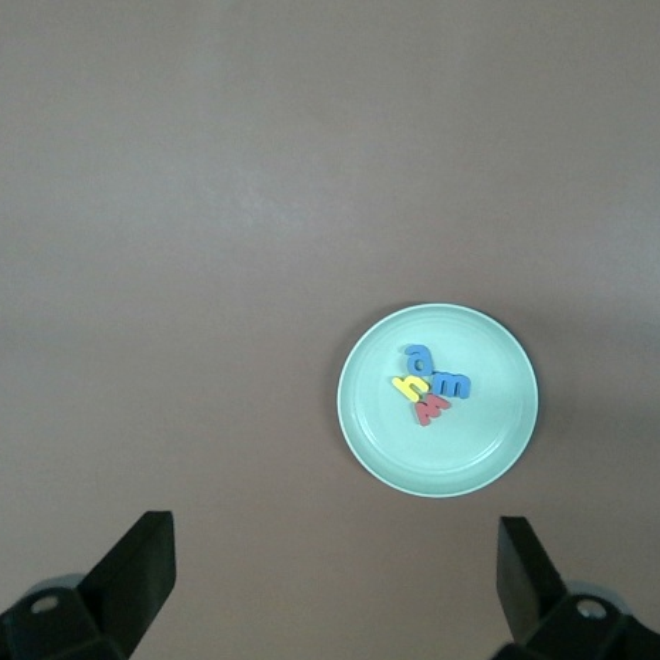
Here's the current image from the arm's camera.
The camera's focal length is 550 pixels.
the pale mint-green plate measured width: 20.0 cm
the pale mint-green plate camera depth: 58.1 cm
